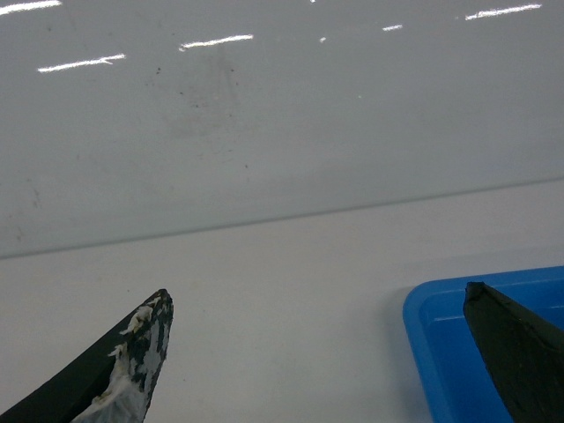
how about the white table at (265,263), is it farther than 0.57 metres from the camera
Reply YES or NO. NO
Find the depth of point (444,231). 0.389 metres
What's the distance from my viewpoint to point (403,193)? 0.445 metres
whats closer to the camera point (22,220) or point (317,330) point (317,330)
